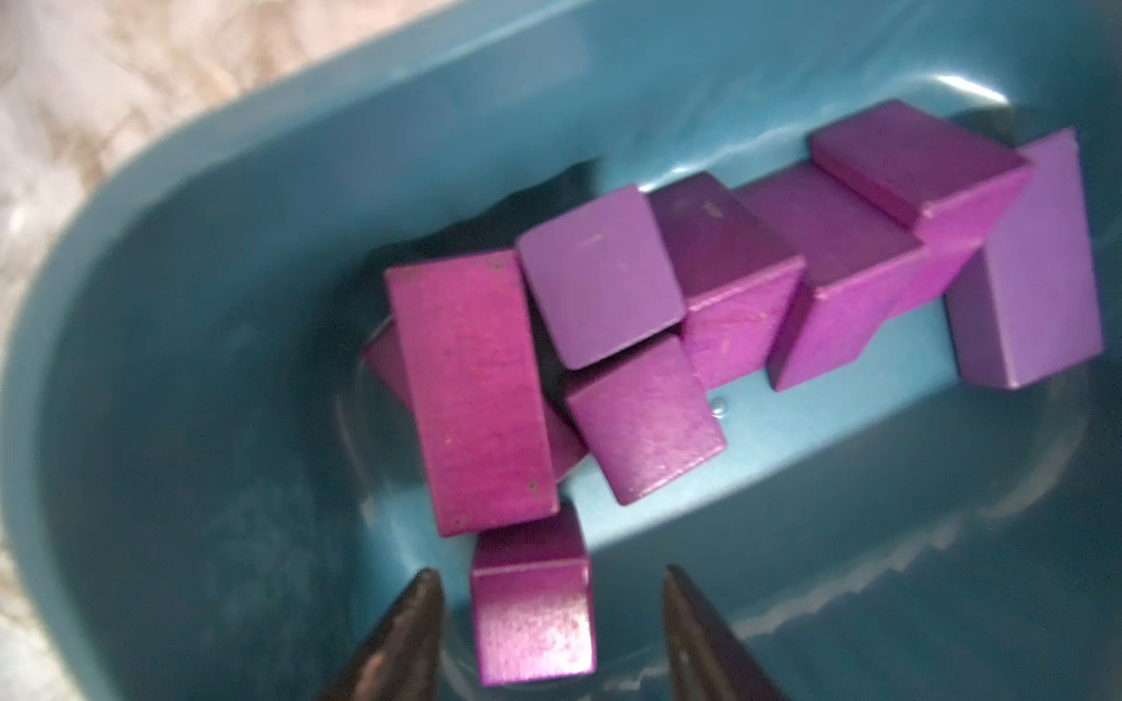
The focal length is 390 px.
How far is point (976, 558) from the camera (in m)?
0.12
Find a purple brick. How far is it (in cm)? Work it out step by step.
Pixel: (598, 269)
Endpoints: (573, 210), (631, 345)
Span in pixels = √((631 - 573)² + (345 - 210)²) = 147 px
Actual span ≈ 2.8 cm
Depth = focal length · actual span / span in pixels = 390 · 2.8 / 147 = 7.4 cm
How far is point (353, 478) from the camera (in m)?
0.11
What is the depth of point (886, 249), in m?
0.09
